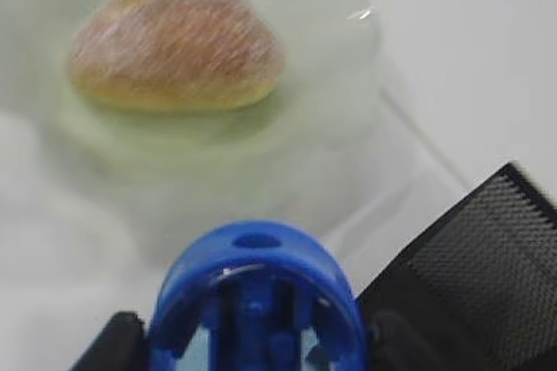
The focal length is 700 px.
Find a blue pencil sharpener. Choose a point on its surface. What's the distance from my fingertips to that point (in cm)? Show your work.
Where the fingertips would meet: at (250, 332), depth ≈ 12.1 cm
Blue pencil sharpener: at (257, 327), depth ≈ 11.0 cm
Forward = object depth - fingertip depth = 11.0 - 12.1 = -1.1 cm
Right of the fingertips ≈ 0.1 cm
Down from the fingertips ≈ -0.3 cm
Total distance = sqrt(forward^2 + right^2 + down^2) = sqrt((-1.1)^2 + 0.1^2 + (-0.3)^2) = 1.1 cm
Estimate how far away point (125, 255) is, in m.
0.321
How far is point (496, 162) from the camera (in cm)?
40.7
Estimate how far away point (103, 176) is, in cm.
33.8
